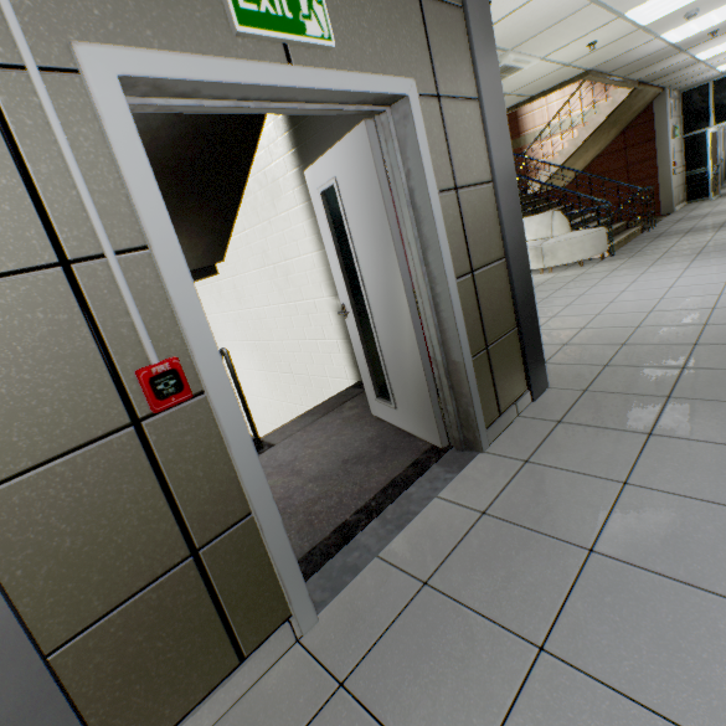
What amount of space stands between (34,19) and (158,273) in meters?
0.71

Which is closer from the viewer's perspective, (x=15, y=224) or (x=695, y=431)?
(x=15, y=224)

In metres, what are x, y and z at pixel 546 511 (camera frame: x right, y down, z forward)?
(0.89, 0.72, 1.96)

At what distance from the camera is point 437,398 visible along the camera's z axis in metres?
2.65

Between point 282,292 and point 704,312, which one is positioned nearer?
point 704,312

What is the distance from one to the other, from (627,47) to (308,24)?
7.40m

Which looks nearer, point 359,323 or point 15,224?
point 15,224

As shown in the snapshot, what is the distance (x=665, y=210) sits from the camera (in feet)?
37.8

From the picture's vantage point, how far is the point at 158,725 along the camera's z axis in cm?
132

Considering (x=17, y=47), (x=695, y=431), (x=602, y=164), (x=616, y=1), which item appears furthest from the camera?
(x=602, y=164)

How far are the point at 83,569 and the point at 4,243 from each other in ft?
3.04

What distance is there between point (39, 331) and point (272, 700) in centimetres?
146

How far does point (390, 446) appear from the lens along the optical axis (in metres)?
2.96

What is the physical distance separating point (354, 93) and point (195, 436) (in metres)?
1.62

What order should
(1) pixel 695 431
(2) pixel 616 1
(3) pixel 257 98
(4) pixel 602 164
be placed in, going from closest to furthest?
1. (3) pixel 257 98
2. (1) pixel 695 431
3. (2) pixel 616 1
4. (4) pixel 602 164

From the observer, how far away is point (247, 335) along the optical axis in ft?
20.2

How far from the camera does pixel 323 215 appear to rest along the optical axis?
9.79 feet

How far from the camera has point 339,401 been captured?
411cm

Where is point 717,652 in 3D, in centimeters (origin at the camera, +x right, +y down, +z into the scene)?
(108, 88, 125)

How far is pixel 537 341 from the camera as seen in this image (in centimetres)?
304

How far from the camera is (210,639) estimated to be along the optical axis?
143 cm

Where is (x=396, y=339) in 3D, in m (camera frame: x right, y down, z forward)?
(0.23, -0.17, 2.72)

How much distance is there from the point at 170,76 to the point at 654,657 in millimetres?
2387
